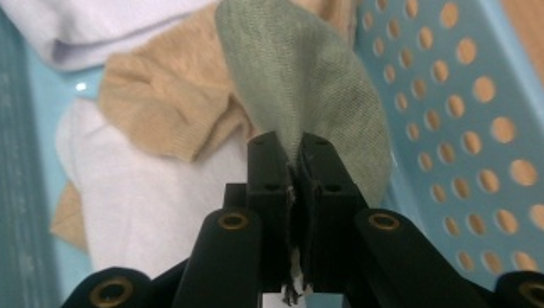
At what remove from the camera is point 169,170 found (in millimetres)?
154

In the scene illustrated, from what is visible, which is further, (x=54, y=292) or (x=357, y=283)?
(x=54, y=292)

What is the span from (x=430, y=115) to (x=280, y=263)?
0.367 feet

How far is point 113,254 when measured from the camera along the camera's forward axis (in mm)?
143

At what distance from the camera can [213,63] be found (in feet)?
0.574

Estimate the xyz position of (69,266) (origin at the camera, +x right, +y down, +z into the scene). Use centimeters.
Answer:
(-9.2, 5.1, 16.1)

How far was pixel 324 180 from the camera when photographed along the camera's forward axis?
7.8 centimetres

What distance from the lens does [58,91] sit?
17.8 cm

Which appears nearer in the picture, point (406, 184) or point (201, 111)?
point (201, 111)

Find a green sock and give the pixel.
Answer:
(307, 98)

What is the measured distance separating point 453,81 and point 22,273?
197 mm

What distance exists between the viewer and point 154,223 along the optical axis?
0.483 feet

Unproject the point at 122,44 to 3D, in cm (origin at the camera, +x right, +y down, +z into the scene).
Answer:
(-7.7, -5.6, 18.2)

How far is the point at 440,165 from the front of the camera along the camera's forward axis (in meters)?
0.160

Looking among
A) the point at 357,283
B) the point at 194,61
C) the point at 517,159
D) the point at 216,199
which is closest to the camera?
the point at 357,283

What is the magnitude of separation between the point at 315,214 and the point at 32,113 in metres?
0.166

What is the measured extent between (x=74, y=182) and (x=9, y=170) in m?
0.037

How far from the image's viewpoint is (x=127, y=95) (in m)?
0.166
